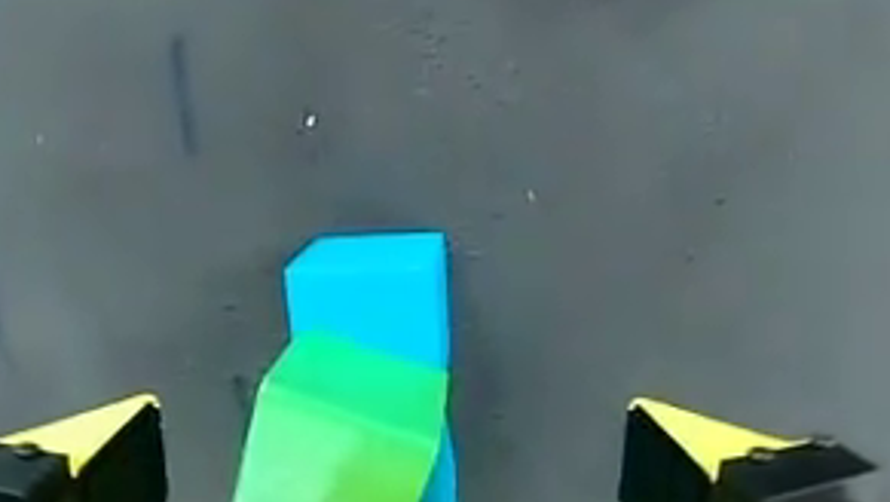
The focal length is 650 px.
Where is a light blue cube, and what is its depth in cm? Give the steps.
Pixel: (365, 289)
Edge pixels: (289, 299), (448, 299)
Size in the image = 448 - 289 = 159 px
Actual size ≈ 3.1 cm
Distance from the camera = focal length * actual size / size in the image = 650 * 3.1 / 159 = 12.7 cm
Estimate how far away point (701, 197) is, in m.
0.140
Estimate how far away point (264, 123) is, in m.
0.152
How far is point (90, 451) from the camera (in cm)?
7.9
